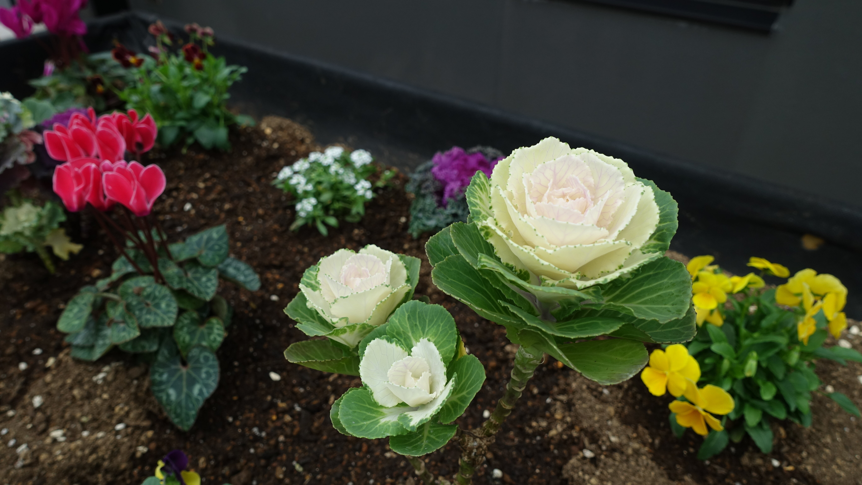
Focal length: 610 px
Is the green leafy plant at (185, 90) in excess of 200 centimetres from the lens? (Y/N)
N
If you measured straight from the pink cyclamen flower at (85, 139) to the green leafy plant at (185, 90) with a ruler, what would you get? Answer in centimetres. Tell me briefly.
About 36.2 centimetres apart.
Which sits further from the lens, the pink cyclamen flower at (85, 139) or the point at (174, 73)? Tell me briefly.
The point at (174, 73) is farther.
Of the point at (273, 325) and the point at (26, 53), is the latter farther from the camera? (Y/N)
Y
